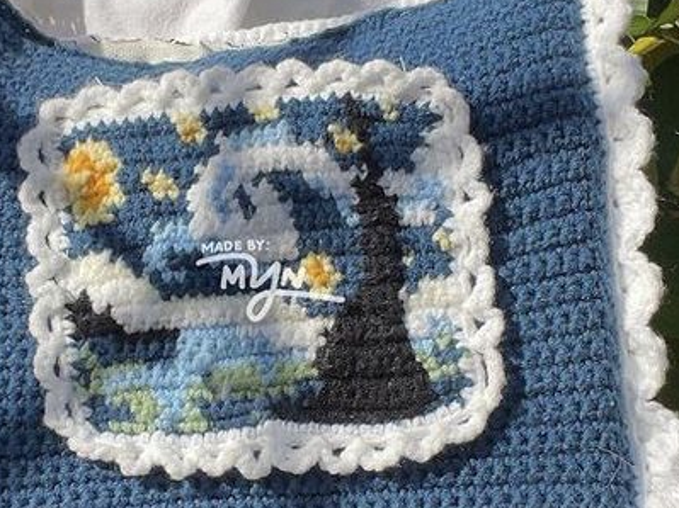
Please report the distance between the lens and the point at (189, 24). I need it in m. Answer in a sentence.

In camera coordinates, the point at (189, 24) has a depth of 0.735 m.

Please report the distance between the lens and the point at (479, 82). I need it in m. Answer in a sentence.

In camera coordinates, the point at (479, 82) has a depth of 0.685 m.

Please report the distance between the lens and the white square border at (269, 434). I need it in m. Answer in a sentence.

In camera coordinates, the white square border at (269, 434) has a depth of 0.661 m.

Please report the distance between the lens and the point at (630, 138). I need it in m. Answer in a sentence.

In camera coordinates, the point at (630, 138) has a depth of 0.678 m.

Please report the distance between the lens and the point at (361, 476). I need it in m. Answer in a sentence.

In camera coordinates, the point at (361, 476) has a depth of 0.665 m.

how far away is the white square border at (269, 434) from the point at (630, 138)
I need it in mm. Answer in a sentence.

The point at (630, 138) and the white square border at (269, 434) sit about 157 mm from each other.

